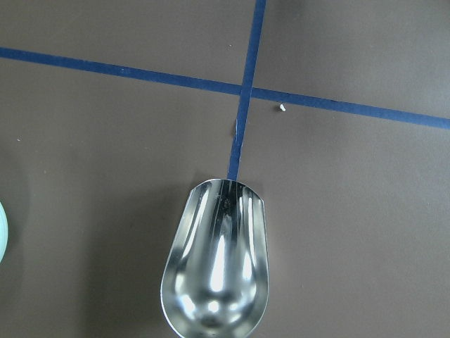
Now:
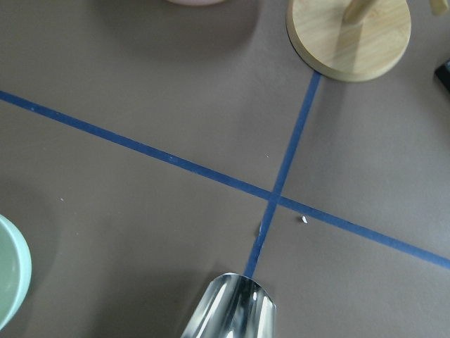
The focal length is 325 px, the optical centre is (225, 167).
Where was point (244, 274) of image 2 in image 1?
[227, 177]
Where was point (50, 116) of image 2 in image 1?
out of view
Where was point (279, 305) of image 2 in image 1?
[269, 201]
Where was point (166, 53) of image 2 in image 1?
out of view
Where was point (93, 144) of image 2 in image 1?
[33, 73]
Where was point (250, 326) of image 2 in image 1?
[242, 226]
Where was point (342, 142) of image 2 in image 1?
[313, 10]
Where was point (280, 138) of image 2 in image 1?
[240, 20]
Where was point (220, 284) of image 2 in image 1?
[201, 192]
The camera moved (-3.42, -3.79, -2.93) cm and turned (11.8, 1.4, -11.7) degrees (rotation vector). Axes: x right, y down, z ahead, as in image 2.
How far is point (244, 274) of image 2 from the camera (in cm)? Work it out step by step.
Same point in image 1: (227, 177)
Lens distortion: small
Without the rotation = (227, 177) rotated by (-11.8, -1.4, 11.7) degrees = (210, 244)
Shift in x = 210 - 244 = -34 px
Pixels from centre = 210 - 225 = -15 px
Depth = (focal length * move right - pixels from centre * move ahead) / shift = (325 * (-3.42) - (-15) * (-2.93)) / (-34) = (-1111.5 - 43.95) / (-34) = -1155.45 / (-34) = 34.0 cm
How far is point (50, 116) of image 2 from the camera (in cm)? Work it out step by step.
Same point in image 1: out of view, so can't triangulate
Depth ≈ 36.3 cm
